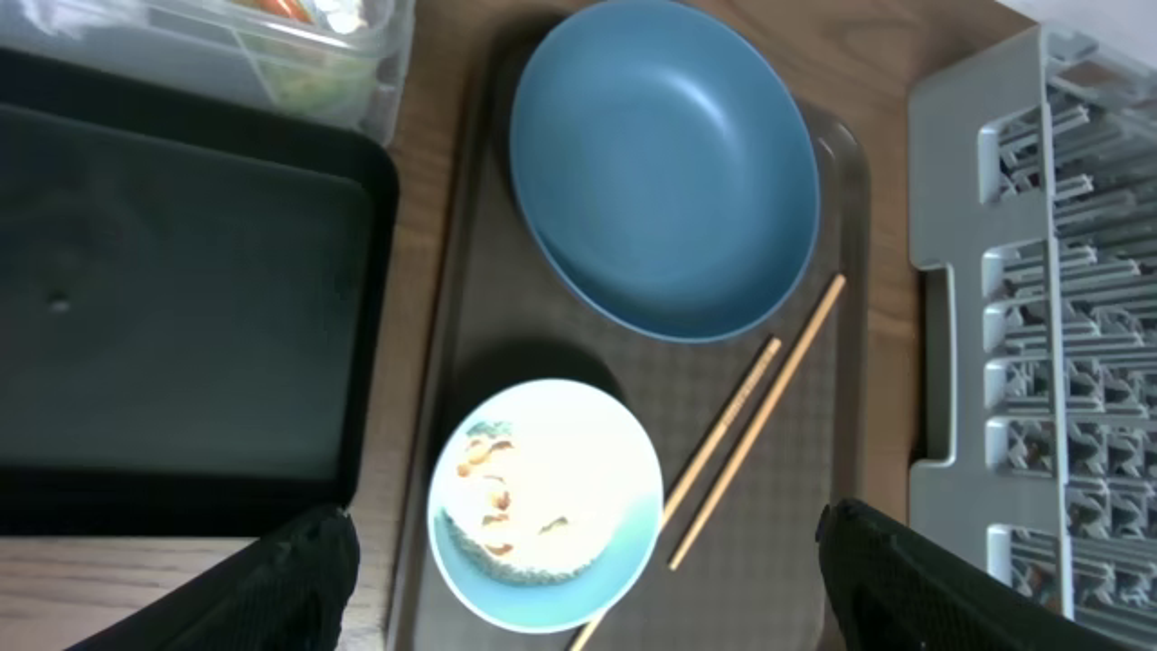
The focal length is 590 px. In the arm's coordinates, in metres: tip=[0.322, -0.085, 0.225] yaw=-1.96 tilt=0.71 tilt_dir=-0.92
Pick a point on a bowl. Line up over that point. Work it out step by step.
Bowl: pixel (561, 409)
Spot straight below the gripper: (402, 448)
Offset right in the picture ≈ 0.077 m
Offset up in the picture ≈ 0.021 m
Picture right, in the arm's axes = (cos(yaw), sin(yaw)) = (cos(-1.96), sin(-1.96)) = (-0.379, -0.925)
Picture up, in the arm's axes = (-sin(yaw), cos(yaw)) = (0.925, -0.379)
Move = offset right * picture right + offset up * picture up = 0.077 * (-0.379, -0.925) + 0.021 * (0.925, -0.379) = (-0.010, -0.079) m
Target = tip + move = (0.322, -0.085) + (-0.010, -0.079) = (0.312, -0.164) m
Distance to move = sqrt((-0.010)^2 + (-0.079)^2) = 0.080 m
Lined up to begin with (within 0.02 m)? 0.080 >= 0.02, so no
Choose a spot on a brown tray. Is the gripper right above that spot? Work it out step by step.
Brown tray: pixel (519, 333)
Spot straight below the gripper: (402, 448)
Offset right in the picture ≈ 0.060 m
Offset up in the picture ≈ 0.064 m
Picture right, in the arm's axes = (cos(yaw), sin(yaw)) = (cos(-1.96), sin(-1.96)) = (-0.379, -0.925)
Picture up, in the arm's axes = (-sin(yaw), cos(yaw)) = (0.925, -0.379)
Move = offset right * picture right + offset up * picture up = 0.060 * (-0.379, -0.925) + 0.064 * (0.925, -0.379) = (0.036, -0.080) m
Target = tip + move = (0.322, -0.085) + (0.036, -0.080) = (0.358, -0.165) m
Distance to move = sqrt(0.036^2 + (-0.080)^2) = 0.088 m
Lined up (within 0.02 m)? 0.088 >= 0.02, so no
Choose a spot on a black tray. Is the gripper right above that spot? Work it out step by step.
Black tray: pixel (199, 208)
Spot straight below the gripper: (402, 448)
Offset right in the picture ≈ -0.102 m
Offset up in the picture ≈ 0.114 m
Picture right, in the arm's axes = (cos(yaw), sin(yaw)) = (cos(-1.96), sin(-1.96)) = (-0.379, -0.925)
Picture up, in the arm's axes = (-sin(yaw), cos(yaw)) = (0.925, -0.379)
Move = offset right * picture right + offset up * picture up = -0.102 * (-0.379, -0.925) + 0.114 * (0.925, -0.379) = (0.144, 0.051) m
Target = tip + move = (0.322, -0.085) + (0.144, 0.051) = (0.466, -0.034) m
Distance to move = sqrt(0.144^2 + 0.051^2) = 0.153 m
Lined up (within 0.02 m)? 0.153 >= 0.02, so no
